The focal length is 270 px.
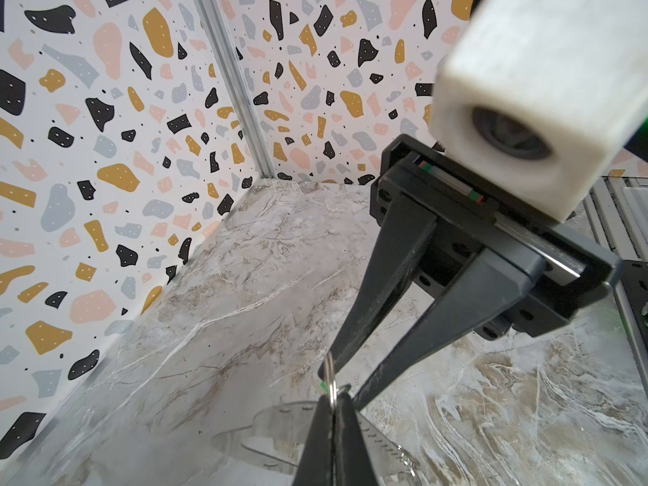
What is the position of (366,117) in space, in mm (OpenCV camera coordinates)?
(97, -260, 621)

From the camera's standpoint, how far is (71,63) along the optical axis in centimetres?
41.2

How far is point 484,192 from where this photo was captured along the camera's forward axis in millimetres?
112

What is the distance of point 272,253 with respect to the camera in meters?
0.549

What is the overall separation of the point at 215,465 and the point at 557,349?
44.2 cm

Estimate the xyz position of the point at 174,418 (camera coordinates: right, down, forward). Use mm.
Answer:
(-201, 221, 363)

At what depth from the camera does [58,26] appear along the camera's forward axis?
39.7 centimetres

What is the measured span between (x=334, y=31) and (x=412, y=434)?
63.6 cm

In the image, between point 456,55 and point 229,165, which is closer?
point 456,55

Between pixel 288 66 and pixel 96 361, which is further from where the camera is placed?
pixel 288 66

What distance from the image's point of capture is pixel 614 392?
28.9 centimetres

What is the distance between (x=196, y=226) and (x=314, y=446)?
24.97 inches

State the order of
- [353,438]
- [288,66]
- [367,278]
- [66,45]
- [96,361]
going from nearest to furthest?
1. [353,438]
2. [367,278]
3. [66,45]
4. [96,361]
5. [288,66]

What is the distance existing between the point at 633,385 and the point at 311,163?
698mm

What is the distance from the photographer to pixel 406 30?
49.8 cm

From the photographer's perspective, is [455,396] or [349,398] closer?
[349,398]

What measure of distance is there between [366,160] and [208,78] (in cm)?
39.1

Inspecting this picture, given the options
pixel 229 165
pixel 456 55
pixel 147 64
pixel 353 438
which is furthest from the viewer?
pixel 229 165

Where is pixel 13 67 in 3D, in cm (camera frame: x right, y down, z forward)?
(-38.6, -20.5, 36.2)

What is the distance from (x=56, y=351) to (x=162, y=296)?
0.162 meters

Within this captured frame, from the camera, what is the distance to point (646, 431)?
0.858 ft

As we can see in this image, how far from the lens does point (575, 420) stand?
0.915 feet

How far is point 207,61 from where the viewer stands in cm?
61.4
